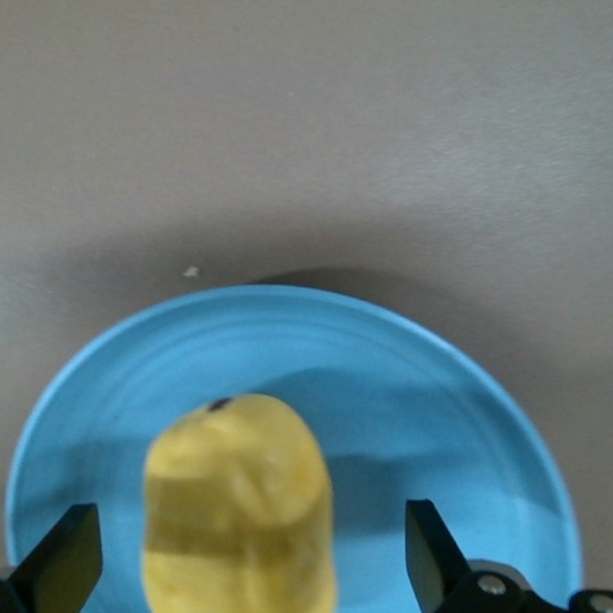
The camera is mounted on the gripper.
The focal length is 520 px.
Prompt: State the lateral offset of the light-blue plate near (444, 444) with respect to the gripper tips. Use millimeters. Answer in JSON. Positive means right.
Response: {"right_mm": 64}

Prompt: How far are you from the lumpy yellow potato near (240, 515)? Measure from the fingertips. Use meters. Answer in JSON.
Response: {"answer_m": 0.019}

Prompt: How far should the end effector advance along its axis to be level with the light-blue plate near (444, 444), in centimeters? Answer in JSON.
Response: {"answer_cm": 1.3}

